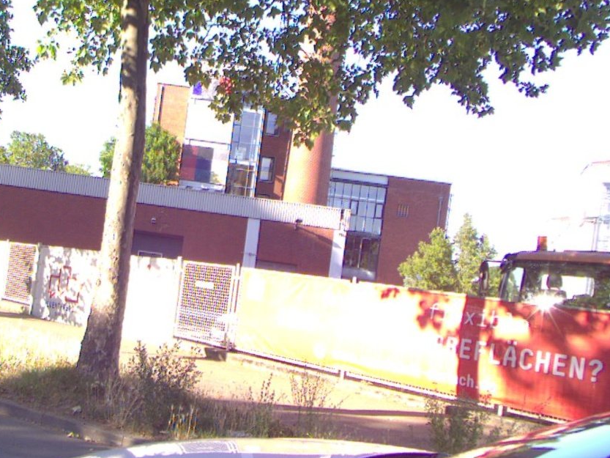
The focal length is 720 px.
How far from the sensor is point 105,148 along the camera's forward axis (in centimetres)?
5405

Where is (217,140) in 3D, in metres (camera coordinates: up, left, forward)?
(6.41, 6.62, 54.66)

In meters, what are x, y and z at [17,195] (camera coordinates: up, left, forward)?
(1.40, 11.71, 28.19)

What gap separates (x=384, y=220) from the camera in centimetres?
6522

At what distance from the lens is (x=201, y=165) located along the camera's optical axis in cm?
5435

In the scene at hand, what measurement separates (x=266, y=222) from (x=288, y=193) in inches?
1049

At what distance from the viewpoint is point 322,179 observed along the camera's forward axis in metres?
56.4

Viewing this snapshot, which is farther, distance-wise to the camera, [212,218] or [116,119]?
[212,218]

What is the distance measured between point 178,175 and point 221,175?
9539 millimetres

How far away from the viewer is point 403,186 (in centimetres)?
6567

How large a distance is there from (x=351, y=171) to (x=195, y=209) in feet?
121

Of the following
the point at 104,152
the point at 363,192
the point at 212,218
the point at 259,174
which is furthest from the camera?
the point at 363,192

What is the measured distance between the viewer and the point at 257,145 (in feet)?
182

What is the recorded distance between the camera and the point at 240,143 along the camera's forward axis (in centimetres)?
6377

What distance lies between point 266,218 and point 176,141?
25373 millimetres

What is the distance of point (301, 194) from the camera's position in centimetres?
5583

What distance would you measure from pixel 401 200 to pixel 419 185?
1913mm

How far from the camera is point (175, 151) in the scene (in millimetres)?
52929

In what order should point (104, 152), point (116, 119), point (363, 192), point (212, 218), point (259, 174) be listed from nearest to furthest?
point (116, 119)
point (212, 218)
point (104, 152)
point (259, 174)
point (363, 192)

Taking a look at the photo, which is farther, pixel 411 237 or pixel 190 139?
pixel 411 237

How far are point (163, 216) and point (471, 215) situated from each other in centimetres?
3359

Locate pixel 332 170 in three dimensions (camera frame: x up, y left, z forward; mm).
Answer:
(4875, -2196, 64946)

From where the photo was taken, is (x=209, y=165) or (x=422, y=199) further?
(x=422, y=199)
